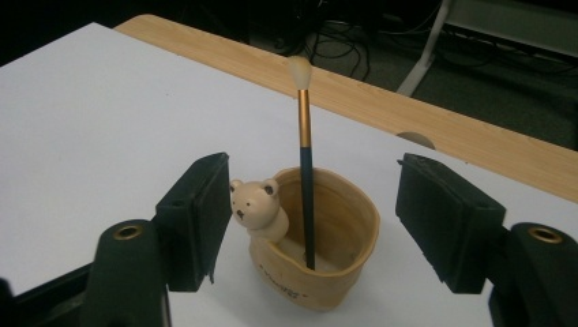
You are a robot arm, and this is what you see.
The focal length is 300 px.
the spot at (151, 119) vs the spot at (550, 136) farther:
spot at (550, 136)
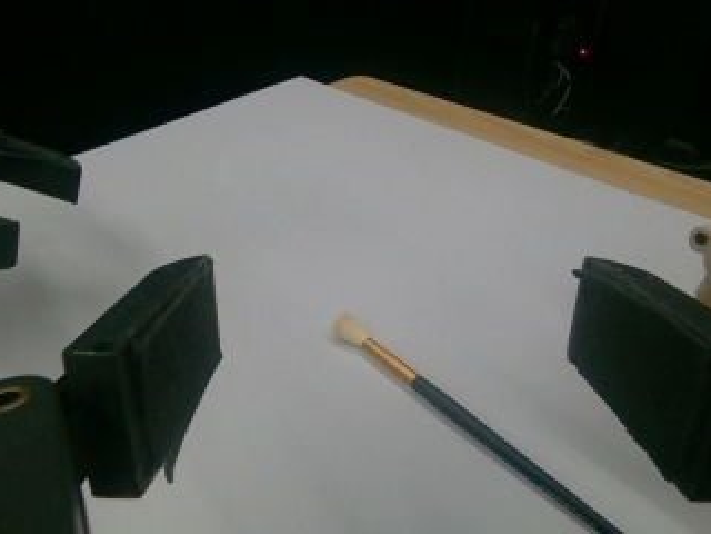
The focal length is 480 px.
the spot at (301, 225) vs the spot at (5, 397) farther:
spot at (301, 225)
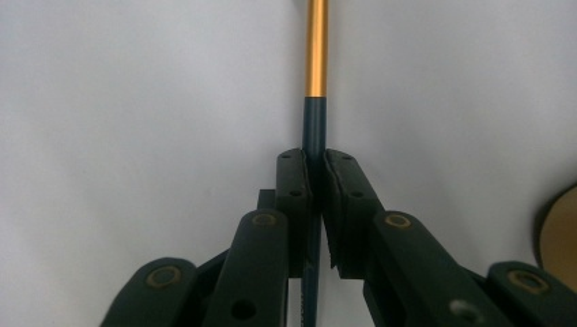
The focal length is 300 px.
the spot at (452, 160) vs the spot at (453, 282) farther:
spot at (452, 160)
